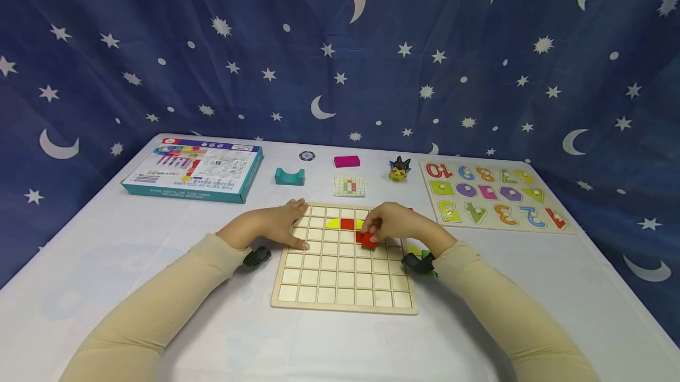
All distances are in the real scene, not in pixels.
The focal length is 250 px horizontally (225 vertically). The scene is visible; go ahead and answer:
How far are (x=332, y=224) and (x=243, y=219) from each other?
0.570ft

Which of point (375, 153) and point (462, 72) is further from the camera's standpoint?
point (375, 153)

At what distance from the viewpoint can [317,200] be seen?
0.531 meters

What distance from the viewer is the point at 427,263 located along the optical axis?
37.9 centimetres

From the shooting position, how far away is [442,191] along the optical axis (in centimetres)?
58.0

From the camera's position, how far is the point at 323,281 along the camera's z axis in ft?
1.328

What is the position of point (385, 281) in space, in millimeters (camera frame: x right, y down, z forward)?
(74, 163, 414)

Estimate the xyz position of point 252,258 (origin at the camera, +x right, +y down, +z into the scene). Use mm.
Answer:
(-133, 114, 390)

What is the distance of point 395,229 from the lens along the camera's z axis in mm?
379

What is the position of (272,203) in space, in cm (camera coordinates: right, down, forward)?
(-13.6, 2.8, 51.5)

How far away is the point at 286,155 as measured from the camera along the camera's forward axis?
63.1 cm

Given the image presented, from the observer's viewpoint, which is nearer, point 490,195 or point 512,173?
point 490,195

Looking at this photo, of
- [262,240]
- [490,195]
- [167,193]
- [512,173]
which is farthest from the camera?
[512,173]

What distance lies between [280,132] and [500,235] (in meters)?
0.563

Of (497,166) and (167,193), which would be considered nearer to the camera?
(167,193)

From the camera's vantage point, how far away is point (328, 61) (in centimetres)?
50.3

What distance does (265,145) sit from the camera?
2.144ft

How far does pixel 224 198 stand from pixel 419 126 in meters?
0.485

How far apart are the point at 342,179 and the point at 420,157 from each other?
0.242m

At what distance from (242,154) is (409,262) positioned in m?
0.426

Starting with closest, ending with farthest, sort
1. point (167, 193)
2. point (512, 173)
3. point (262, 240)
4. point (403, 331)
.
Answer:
point (403, 331) < point (262, 240) < point (167, 193) < point (512, 173)

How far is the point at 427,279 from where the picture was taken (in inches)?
16.58

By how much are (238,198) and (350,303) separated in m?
0.298
